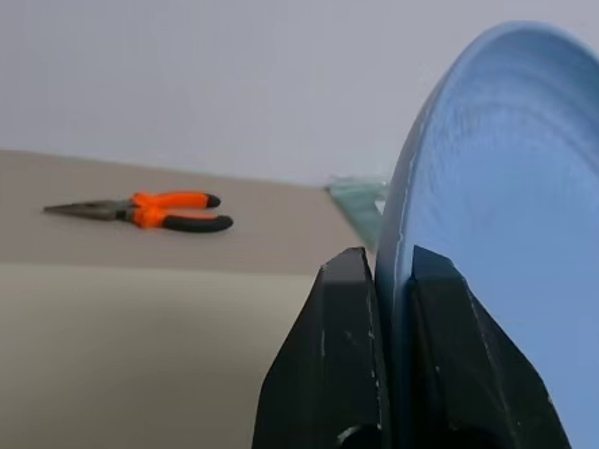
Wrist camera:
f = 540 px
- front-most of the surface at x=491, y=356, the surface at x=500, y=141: the surface at x=491, y=356
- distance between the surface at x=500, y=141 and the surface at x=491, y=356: 10.3 cm
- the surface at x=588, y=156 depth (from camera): 18.7 cm
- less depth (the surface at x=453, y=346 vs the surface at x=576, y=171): the surface at x=453, y=346
